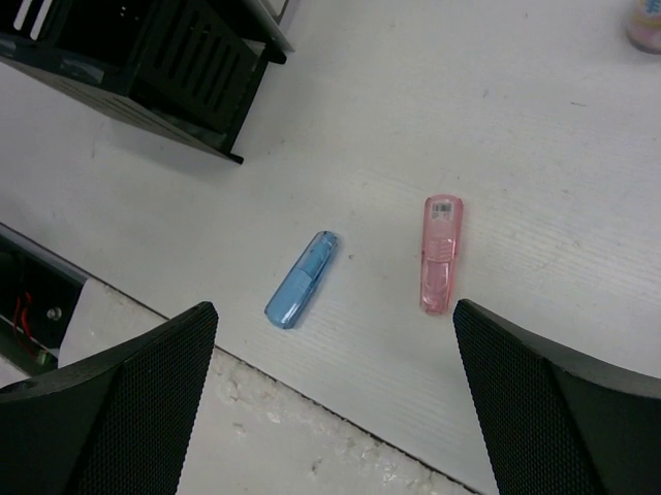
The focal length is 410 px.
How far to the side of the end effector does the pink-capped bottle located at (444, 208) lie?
right: 7.6 cm

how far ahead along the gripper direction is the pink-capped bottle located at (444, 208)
12.8 cm

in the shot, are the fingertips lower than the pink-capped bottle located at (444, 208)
yes

